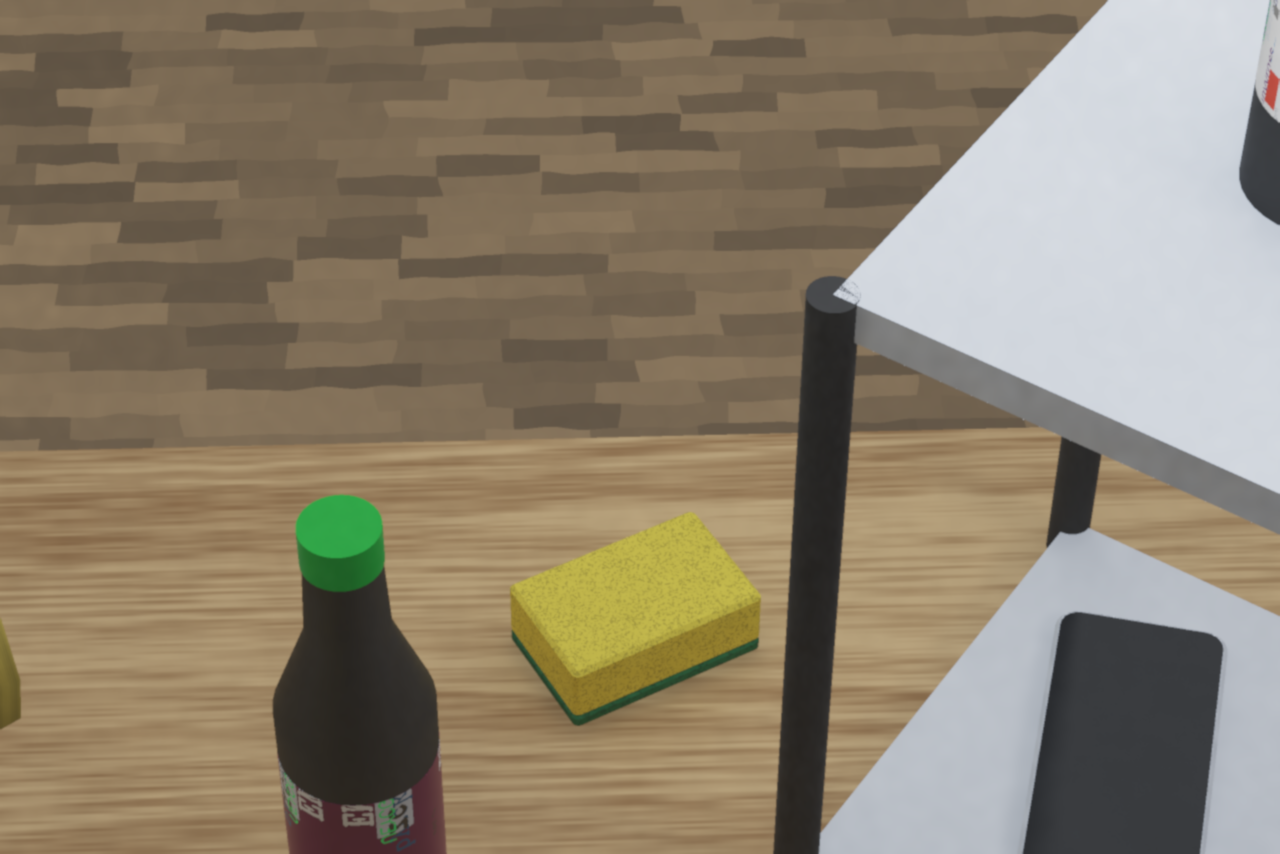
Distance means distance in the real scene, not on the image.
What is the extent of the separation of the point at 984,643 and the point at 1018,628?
17 millimetres

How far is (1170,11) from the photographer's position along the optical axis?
1.136 meters

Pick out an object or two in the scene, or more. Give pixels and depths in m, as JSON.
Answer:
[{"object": "sponge", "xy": [634, 617], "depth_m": 1.312}]

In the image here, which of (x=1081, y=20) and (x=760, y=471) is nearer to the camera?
(x=760, y=471)

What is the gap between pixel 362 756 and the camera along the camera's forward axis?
3.677 feet

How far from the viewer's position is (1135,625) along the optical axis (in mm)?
1322

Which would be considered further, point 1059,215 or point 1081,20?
point 1081,20

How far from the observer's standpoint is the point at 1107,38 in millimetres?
1124

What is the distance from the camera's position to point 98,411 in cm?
276.5

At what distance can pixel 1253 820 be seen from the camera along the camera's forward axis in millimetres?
1260

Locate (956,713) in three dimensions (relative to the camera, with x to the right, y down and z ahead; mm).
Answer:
(131, 119, 1298)

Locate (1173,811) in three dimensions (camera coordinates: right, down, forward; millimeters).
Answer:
(213, 154, 1252)

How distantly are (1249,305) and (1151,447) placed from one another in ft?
0.237

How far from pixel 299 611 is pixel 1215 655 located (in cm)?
39.1

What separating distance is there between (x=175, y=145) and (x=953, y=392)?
801 mm

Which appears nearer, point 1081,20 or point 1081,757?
point 1081,757

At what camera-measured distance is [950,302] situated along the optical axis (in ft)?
3.361

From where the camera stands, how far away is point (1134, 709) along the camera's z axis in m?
1.290
